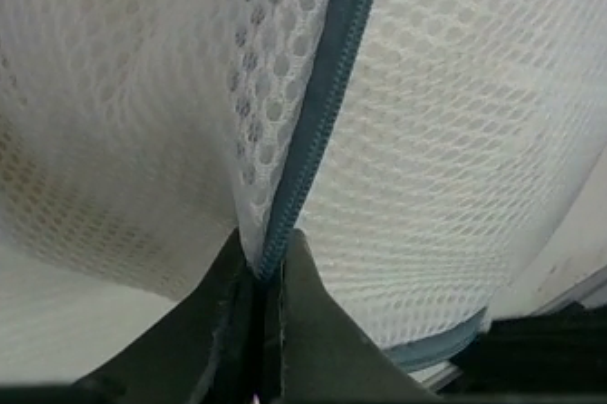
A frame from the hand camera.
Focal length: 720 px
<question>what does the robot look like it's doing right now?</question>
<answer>Probably handling a mesh bag's zipper</answer>
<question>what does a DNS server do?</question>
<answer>Translates domain names into IP addresses</answer>
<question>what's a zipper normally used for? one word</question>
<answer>Fastening</answer>
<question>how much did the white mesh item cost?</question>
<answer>Can't tell from the photo</answer>
